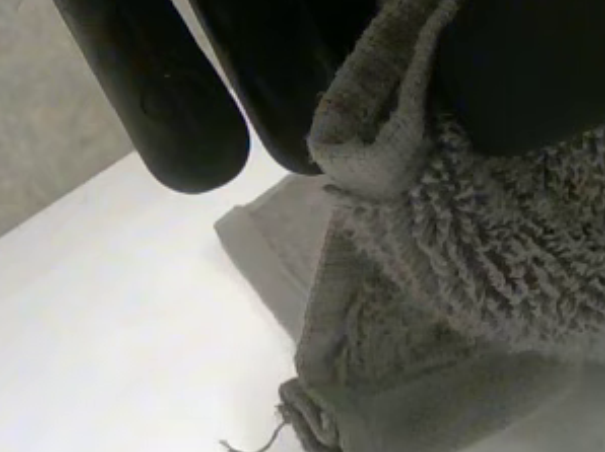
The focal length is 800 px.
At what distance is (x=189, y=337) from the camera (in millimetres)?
390

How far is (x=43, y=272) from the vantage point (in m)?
0.580

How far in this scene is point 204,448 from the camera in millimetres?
312

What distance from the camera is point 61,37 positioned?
0.679 metres

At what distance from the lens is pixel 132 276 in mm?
491

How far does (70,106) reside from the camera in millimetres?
698

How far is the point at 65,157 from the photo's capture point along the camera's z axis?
0.712m

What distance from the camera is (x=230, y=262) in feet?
1.431

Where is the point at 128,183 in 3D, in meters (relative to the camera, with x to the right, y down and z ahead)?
(-0.135, -0.035, 0.651)

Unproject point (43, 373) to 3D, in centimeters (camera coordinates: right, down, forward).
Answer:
(-13.4, 7.7, 44.6)

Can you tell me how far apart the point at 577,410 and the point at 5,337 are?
15.35 inches

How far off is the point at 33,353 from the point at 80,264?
0.096m

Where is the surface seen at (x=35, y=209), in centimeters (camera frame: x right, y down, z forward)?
(-22.6, -1.5, 71.9)

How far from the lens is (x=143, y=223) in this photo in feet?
1.819
